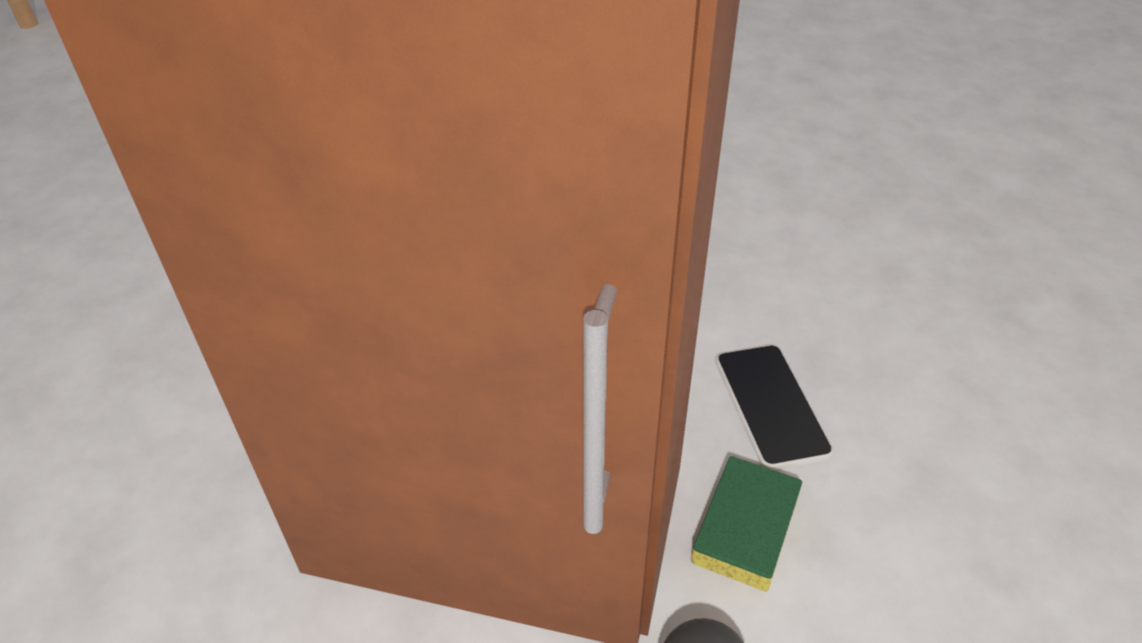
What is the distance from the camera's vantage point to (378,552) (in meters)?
0.67

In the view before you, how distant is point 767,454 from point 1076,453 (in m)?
0.28

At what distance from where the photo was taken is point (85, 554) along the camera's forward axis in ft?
2.44

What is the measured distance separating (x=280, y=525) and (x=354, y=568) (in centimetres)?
6.8

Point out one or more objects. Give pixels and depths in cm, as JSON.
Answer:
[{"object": "sponge", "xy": [746, 523], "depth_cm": 72.6}]

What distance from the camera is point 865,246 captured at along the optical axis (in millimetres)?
1019

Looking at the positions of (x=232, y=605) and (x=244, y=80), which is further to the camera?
(x=232, y=605)

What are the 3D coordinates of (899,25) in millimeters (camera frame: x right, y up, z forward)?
(527, 474, 1408)

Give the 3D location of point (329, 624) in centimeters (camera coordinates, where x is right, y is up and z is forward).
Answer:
(-19.2, -24.0, 69.5)

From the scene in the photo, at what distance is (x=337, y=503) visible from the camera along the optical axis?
62.8 centimetres

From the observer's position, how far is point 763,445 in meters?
0.81

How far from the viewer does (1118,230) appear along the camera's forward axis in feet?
3.39

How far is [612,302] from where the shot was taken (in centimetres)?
41.2

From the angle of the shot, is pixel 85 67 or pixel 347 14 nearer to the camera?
pixel 347 14

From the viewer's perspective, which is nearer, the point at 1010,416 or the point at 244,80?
the point at 244,80

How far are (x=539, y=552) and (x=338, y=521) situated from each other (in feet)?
0.51

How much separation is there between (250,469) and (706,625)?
17.16 inches

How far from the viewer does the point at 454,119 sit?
373mm
